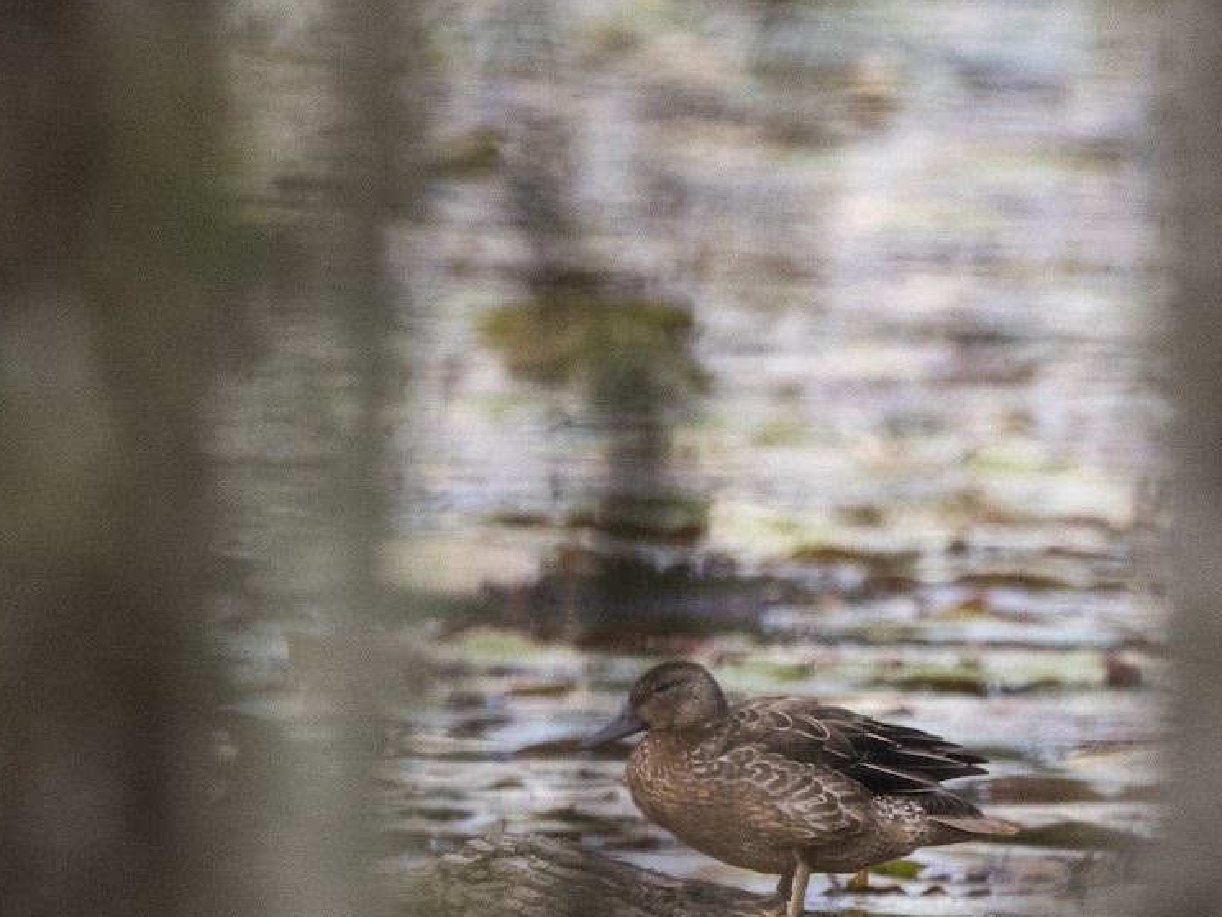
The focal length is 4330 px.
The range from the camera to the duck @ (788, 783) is 368.7 cm.
